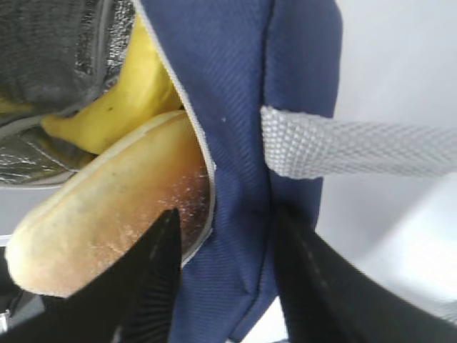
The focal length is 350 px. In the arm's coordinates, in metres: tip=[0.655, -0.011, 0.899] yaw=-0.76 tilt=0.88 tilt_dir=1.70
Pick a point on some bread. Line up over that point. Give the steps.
Bread: at (76, 234)
Going straight down, the gripper lands at: (361, 211)
Error right in the image ≈ -0.070 m
Error up in the image ≈ -0.005 m
Image right, in the arm's axes = (cos(yaw), sin(yaw)) = (cos(-0.76), sin(-0.76)) = (0.725, -0.689)
Image up, in the arm's axes = (-sin(yaw), cos(yaw)) = (0.689, 0.725)
Move = error right × image right + error up × image up = -0.070 × (0.725, -0.689) + (-0.005) × (0.689, 0.725) = (-0.054, 0.045) m
Goal = tip + move = (0.655, -0.011) + (-0.054, 0.045) = (0.601, 0.034) m
Length of the move = √((-0.054)² + 0.045²) = 0.070 m
Lined up before the move (within 0.02 m)? 0.070 ≥ 0.02, so no
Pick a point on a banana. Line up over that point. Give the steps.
Banana: at (143, 93)
Going straight down, the gripper lands at: (361, 211)
Error right in the image ≈ -0.073 m
Error up in the image ≈ 0.066 m
Image right, in the arm's axes = (cos(yaw), sin(yaw)) = (cos(-0.76), sin(-0.76)) = (0.725, -0.689)
Image up, in the arm's axes = (-sin(yaw), cos(yaw)) = (0.689, 0.725)
Move = error right × image right + error up × image up = -0.073 × (0.725, -0.689) + 0.066 × (0.689, 0.725) = (-0.007, 0.098) m
Goal = tip + move = (0.655, -0.011) + (-0.007, 0.098) = (0.648, 0.087) m
Length of the move = √((-0.007)² + 0.098²) = 0.098 m
Lined up before the move (within 0.02 m)? 0.098 ≥ 0.02, so no
